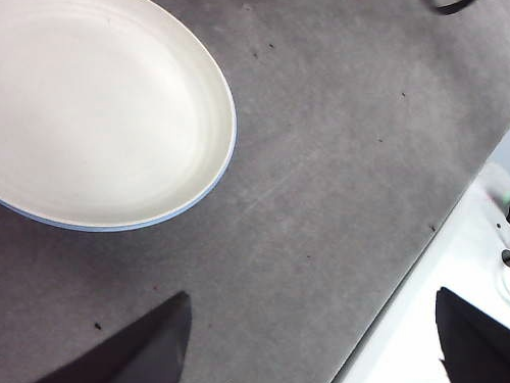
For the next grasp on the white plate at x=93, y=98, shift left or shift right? left
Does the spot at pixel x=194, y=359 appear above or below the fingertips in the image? below
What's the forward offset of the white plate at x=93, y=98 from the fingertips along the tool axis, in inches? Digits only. 9.0
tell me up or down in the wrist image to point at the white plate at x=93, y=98 up
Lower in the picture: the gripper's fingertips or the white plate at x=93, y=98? the gripper's fingertips
